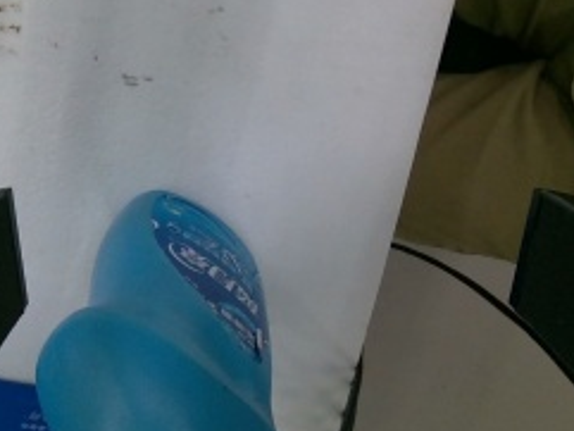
Question: what is distance between the surface at (284, 265) and the surface at (198, 10)
Measure in cm.
Answer: 15.3 centimeters

Question: Which would the camera see as farther away: the surface at (460, 305) or the surface at (337, 291)?
Answer: the surface at (460, 305)

Question: Find the distance between the surface at (360, 201) and the camera. Measure in cm.
Answer: 30.9 centimeters

Question: Distance between the surface at (360, 201) and the surface at (294, 117) please
Measure in cm.
Answer: 6.3 centimeters

Question: Could you tell me how far apart the surface at (337, 291) and the surface at (460, 305) really are in cm?
Answer: 70.1 centimeters

Question: Which object has the greater depth, the surface at (198, 10) or the surface at (284, 265)?
Answer: the surface at (284, 265)

Question: What depth does the camera see the surface at (294, 117) at in cm?
Answer: 28.9 centimeters

Question: camera to the surface at (222, 177) distance pls
Measure in cm.
Answer: 29.3 centimeters

